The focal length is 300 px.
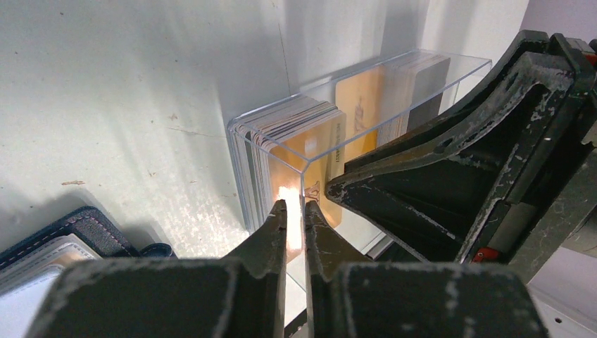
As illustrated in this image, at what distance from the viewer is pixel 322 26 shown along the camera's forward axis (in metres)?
0.181

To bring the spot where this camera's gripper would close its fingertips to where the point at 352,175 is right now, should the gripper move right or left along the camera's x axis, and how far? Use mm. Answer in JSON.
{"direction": "right", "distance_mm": 30}

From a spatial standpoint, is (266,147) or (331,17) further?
(331,17)

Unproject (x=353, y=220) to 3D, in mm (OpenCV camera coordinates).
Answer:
(55, 53, 316)

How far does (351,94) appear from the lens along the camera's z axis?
0.721ft

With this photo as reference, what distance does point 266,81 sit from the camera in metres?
0.170

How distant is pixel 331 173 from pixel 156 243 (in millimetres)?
105

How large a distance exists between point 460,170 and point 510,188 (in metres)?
0.022

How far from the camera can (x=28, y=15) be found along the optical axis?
96 millimetres

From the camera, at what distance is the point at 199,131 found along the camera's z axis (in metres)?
0.154

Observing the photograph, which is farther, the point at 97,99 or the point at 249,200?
the point at 249,200

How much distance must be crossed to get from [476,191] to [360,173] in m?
0.055

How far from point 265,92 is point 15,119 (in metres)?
0.107

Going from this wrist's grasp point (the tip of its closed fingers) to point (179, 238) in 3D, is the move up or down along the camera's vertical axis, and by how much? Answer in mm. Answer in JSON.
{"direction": "down", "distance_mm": 20}

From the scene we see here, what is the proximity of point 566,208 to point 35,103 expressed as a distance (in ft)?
0.610

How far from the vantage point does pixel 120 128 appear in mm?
128

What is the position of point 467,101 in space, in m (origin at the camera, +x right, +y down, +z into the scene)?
(0.079, -0.032, 0.143)

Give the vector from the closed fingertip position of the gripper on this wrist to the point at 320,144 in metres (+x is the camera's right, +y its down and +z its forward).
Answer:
(0.012, -0.033, 0.014)

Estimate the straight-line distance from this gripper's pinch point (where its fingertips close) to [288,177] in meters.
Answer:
0.016

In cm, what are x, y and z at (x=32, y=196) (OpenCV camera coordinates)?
(-10.4, 1.1, 11.6)

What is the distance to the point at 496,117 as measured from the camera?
0.102 m

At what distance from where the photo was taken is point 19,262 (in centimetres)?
11.4

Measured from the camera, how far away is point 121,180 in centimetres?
13.7

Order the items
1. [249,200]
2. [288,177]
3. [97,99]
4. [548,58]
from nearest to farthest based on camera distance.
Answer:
[548,58] → [97,99] → [288,177] → [249,200]

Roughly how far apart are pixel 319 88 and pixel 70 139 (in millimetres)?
138

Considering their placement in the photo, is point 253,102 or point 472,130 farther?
point 253,102

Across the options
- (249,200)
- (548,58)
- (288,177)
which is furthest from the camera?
(249,200)
